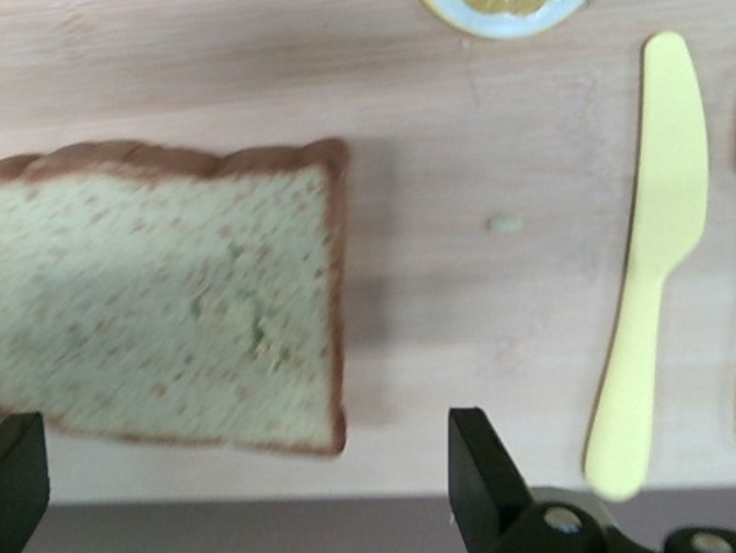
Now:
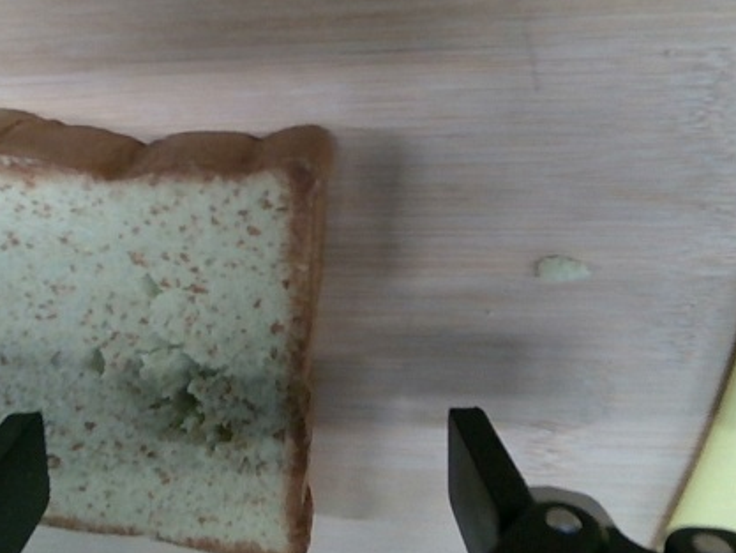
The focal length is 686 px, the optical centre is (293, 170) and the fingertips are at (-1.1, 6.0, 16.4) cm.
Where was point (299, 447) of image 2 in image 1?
[337, 359]
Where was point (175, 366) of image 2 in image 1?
[250, 308]
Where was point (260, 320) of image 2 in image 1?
[308, 269]
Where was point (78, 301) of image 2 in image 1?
[183, 265]
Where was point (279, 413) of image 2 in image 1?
[322, 336]
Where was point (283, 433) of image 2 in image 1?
[325, 351]
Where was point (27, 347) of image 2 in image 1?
[146, 302]
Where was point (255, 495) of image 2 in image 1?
[307, 401]
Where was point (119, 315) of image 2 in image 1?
[211, 273]
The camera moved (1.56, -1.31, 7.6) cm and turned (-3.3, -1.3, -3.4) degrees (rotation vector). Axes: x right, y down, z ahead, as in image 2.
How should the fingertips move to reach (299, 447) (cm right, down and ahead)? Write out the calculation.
Same point in image 1: (337, 359)
Lens distortion: small
Without the rotation = (337, 359) rotated by (3.3, 1.3, 3.4) degrees = (342, 320)
Disparity in y = 320 - 447 = -127 px
Pixels from centre = 320 - 170 = 150 px
Depth = (focal length * move down - pixels from centre * move ahead) / disparity = (686 * (-1.31) - 150 * 7.6) / (-127) = (-898.66 - 1140) / (-127) = -2038.66 / (-127) = 16.1 cm
Right of the camera = (x - centre x) * depth / focal length = (299 - 293) * 16.1 / 686 = 0.1 cm
Down from the camera = (y - centre y) * depth / focal length = (447 - 170) * 16.1 / 686 = 6.5 cm
Offset = (right, down, depth) - fingertips = (0.1, 6.5, 16.1) - (-1.1, 6.0, 16.4) = (1.2, 0.5, -0.3) cm
Between the fingers? yes
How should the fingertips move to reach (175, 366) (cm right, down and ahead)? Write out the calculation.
Same point in image 1: (250, 308)
Lens distortion: small
Without the rotation = (250, 308) rotated by (3.3, 1.3, 3.4) degrees = (259, 265)
Disparity in y = 265 - 366 = -101 px
Pixels from centre = 265 - 170 = 95 px
Depth = (focal length * move down - pixels from centre * move ahead) / disparity = (686 * (-1.31) - 95 * 7.6) / (-101) = (-898.66 - 722) / (-101) = -1620.66 / (-101) = 16.0 cm
Right of the camera = (x - centre x) * depth / focal length = (175 - 293) * 16.0 / 686 = -2.8 cm
Down from the camera = (y - centre y) * depth / focal length = (366 - 170) * 16.0 / 686 = 4.6 cm
Offset = (right, down, depth) - fingertips = (-2.8, 4.6, 16.0) - (-1.1, 6.0, 16.4) = (-1.7, -1.4, -0.4) cm
Between the fingers? maybe
